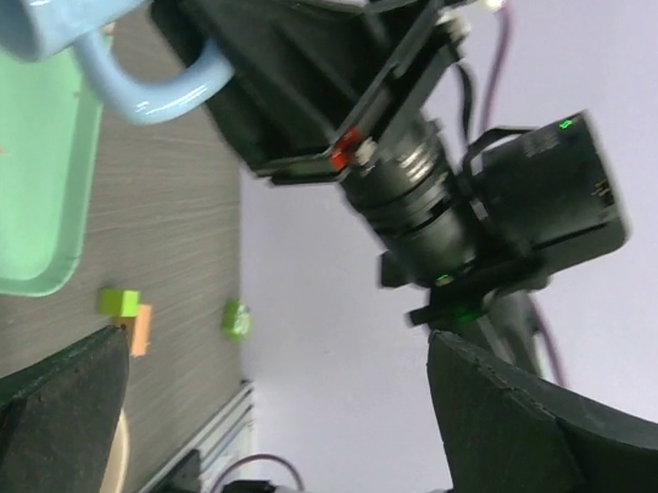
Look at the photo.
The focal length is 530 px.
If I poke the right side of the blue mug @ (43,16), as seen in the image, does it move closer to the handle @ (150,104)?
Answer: No
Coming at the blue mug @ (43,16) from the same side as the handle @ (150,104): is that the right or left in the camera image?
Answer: Right
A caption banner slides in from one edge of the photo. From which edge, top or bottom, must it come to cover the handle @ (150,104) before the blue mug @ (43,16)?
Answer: Bottom
